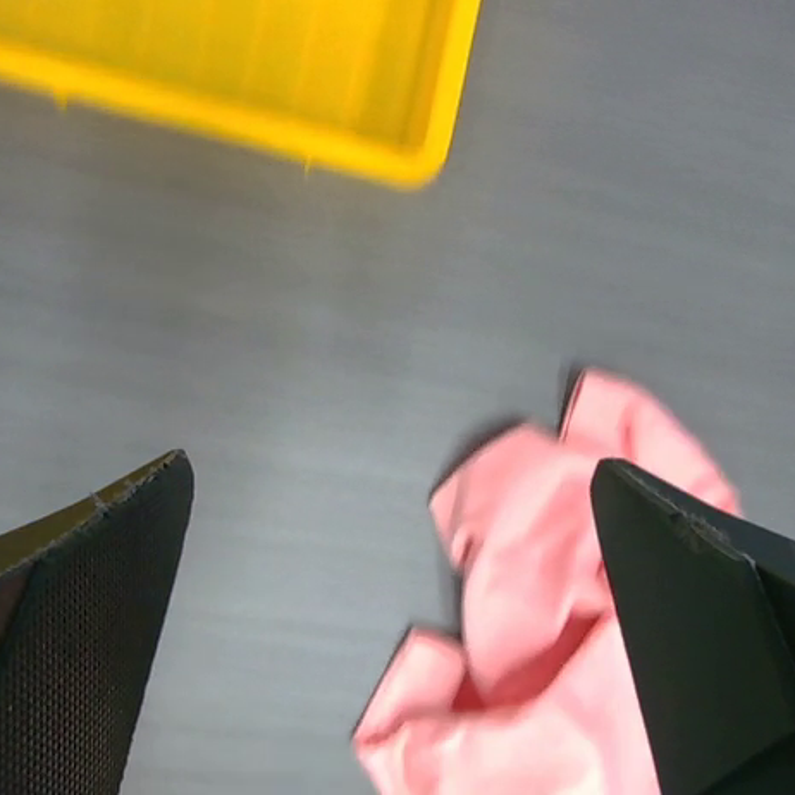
From the lens, the pink cloth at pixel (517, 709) is about 0.367 m away.
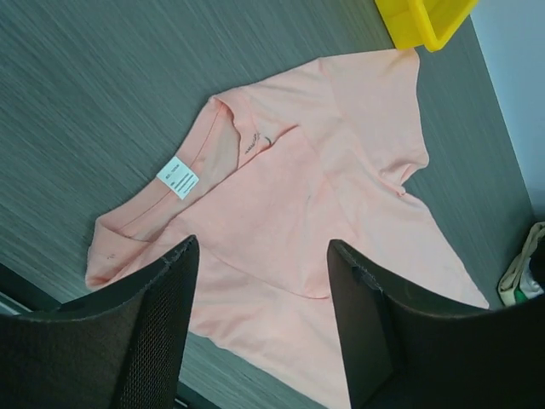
From the lens, the pink fabric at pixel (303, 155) is about 0.387 m away.
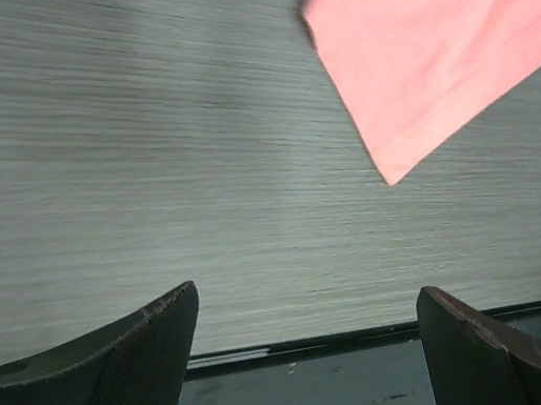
From the lens, the pink cloth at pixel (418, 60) is about 0.248 m away.
